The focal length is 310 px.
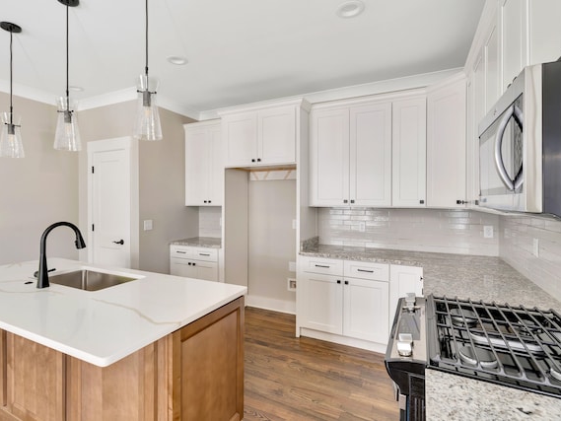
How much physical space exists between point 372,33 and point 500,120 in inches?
63.0

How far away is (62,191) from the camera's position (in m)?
3.74

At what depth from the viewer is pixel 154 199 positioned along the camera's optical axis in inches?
145

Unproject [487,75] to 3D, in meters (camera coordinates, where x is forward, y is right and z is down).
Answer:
(1.84, 1.21, -0.79)

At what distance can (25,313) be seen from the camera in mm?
1426

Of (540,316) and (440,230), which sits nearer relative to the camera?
(540,316)

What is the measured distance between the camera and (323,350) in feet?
9.70

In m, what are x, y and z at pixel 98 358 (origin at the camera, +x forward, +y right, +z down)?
(1.04, -0.64, 0.52)

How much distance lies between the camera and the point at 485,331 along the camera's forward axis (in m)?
1.09

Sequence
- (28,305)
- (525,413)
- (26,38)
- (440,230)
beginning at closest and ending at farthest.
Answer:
1. (525,413)
2. (28,305)
3. (26,38)
4. (440,230)

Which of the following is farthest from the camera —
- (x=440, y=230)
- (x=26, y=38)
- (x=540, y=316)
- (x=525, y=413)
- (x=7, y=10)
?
(x=440, y=230)

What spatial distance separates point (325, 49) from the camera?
262 cm

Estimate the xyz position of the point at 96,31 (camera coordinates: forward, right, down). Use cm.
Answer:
(226, -141, -137)

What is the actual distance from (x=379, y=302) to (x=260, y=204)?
1.94 meters

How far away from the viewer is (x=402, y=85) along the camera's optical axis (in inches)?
127

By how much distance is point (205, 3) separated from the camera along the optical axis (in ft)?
6.50

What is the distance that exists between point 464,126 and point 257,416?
280 cm

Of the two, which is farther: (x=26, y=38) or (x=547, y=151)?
(x=26, y=38)

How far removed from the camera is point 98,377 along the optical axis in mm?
1438

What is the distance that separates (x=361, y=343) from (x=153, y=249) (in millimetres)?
2577

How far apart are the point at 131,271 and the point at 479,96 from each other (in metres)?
2.72

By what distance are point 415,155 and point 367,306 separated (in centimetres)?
151

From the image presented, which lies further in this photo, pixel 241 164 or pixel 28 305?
pixel 241 164
